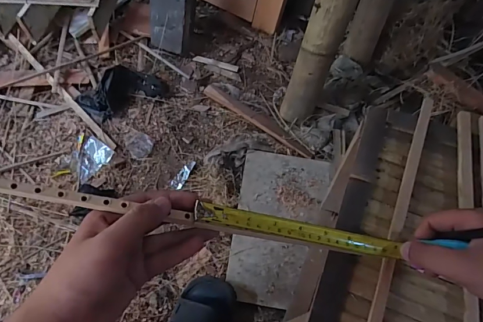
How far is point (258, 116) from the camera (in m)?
0.93
